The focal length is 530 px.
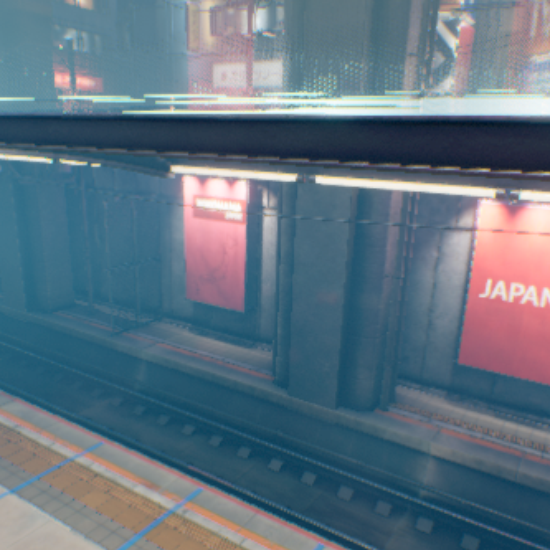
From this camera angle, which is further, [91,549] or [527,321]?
[527,321]

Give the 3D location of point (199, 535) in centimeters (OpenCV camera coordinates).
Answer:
(-139, 479, 929)

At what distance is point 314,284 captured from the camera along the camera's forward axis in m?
13.8

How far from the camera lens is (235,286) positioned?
58.9 feet

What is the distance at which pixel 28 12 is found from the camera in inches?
752

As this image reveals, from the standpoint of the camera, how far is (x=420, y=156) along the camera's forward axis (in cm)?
270

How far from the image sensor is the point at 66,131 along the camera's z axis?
412cm

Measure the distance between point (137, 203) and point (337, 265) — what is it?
10.3 meters

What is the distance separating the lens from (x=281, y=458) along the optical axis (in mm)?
13656

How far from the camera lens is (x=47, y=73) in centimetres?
2007

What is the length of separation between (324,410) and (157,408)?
5341mm

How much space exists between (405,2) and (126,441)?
12.6m

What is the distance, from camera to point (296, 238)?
1389cm

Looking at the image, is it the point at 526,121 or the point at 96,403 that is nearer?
the point at 526,121

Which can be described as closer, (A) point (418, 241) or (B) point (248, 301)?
(A) point (418, 241)

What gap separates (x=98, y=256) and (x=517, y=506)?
18044mm

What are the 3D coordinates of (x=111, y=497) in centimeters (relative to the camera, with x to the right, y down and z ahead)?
(-328, 450, 1026)

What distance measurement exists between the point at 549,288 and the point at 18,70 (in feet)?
61.0

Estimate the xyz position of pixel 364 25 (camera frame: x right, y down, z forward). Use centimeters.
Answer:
(194, -537, 1203)

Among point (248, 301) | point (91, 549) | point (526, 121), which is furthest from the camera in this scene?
point (248, 301)

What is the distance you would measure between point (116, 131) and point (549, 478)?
11.8m

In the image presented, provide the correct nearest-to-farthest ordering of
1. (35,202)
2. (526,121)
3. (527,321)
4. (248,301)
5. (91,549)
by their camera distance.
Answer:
(526,121)
(91,549)
(527,321)
(248,301)
(35,202)

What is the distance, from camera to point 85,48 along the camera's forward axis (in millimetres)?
42796
